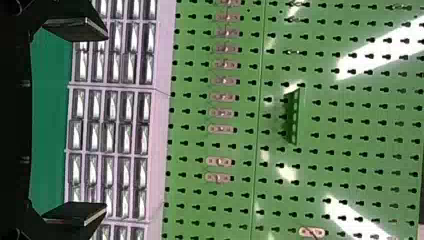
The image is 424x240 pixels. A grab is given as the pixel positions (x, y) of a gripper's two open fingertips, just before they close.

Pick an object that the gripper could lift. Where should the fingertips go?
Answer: [[285, 116], [309, 123]]

